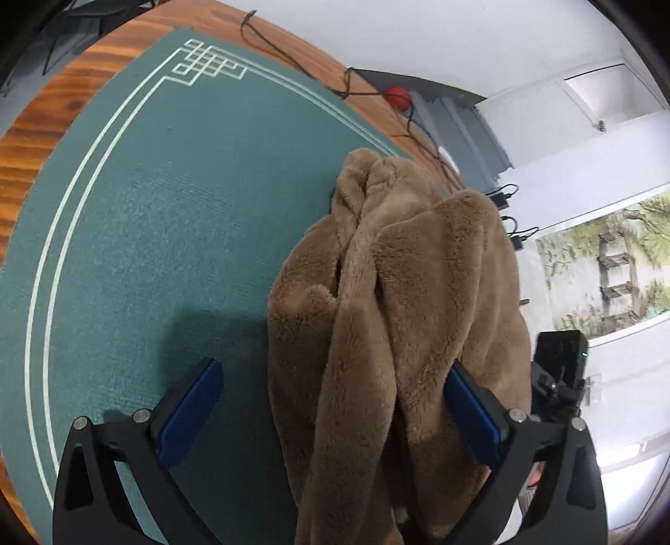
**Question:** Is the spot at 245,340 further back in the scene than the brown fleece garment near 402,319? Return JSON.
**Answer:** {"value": true}

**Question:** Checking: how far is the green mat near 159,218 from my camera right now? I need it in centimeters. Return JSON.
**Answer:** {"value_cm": 12.7}

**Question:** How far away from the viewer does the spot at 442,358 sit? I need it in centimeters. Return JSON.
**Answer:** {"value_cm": 9.6}

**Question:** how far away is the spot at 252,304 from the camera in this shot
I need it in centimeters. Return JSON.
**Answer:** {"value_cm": 15.7}

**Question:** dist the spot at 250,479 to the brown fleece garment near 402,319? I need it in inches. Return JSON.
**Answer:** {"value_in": 5.2}

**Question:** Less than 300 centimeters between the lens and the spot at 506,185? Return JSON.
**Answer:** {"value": true}

